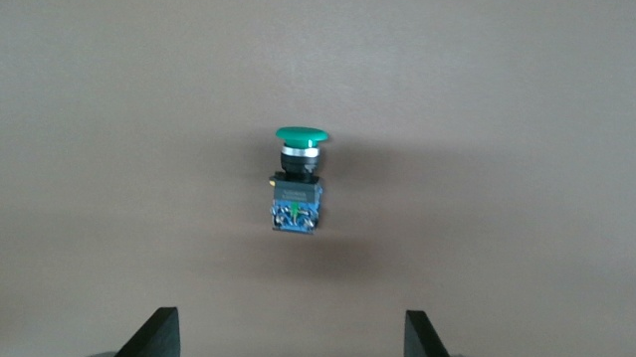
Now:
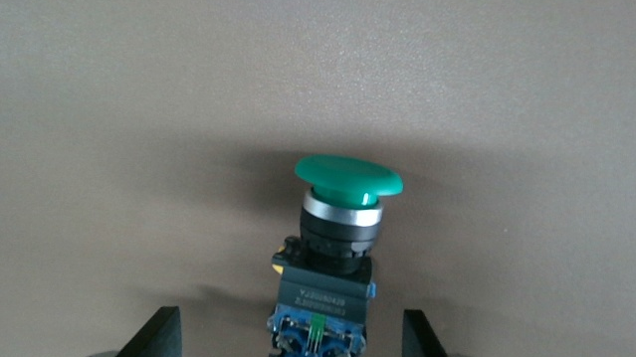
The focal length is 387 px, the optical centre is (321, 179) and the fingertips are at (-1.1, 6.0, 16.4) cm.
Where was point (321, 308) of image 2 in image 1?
[295, 199]
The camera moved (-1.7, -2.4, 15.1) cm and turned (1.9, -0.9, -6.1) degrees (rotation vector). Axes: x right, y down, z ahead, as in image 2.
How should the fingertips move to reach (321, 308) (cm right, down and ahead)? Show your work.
Same point in image 1: (295, 199)
Lens distortion: small
Without the rotation = (295, 199) rotated by (-1.9, 0.9, 6.1) degrees = (298, 209)
Parallax in y = 209 − 308 = -99 px
Pixels from centre = 209 − 179 = 30 px
Depth = (focal length × move down − pixels from centre × move ahead) ÷ parallax = (387 × (-2.4) − 30 × 15.1) ÷ (-99) = (-928.8 − 453) ÷ (-99) = -1381.8 ÷ (-99) = 14.0 cm
Right of the camera = (x − centre x) × depth ÷ focal length = (321 − 321) × 14.0 ÷ 387 = 0.0 cm
Down from the camera = (y − centre y) × depth ÷ focal length = (308 − 179) × 14.0 ÷ 387 = 4.7 cm
Offset = (right, down, depth) − fingertips = (0.0, 4.7, 14.0) − (-1.1, 6.0, 16.4) = (1.1, -1.3, -2.4) cm
Is that point where the fingertips would close? maybe
